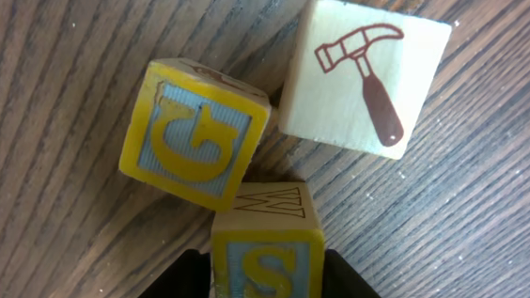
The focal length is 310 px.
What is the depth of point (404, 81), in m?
0.065
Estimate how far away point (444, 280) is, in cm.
11.8
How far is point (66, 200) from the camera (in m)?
0.114
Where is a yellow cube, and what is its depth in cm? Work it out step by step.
Position in the image: (201, 114)
Edge pixels: (134, 107), (251, 156)
Apparent size = sqrt((251 - 134)**2 + (156 - 107)**2) = 127 px
Physical size ~ 2.9 cm
Distance from the camera = focal length * physical size / apparent size = 310 * 2.9 / 127 = 7.1 cm
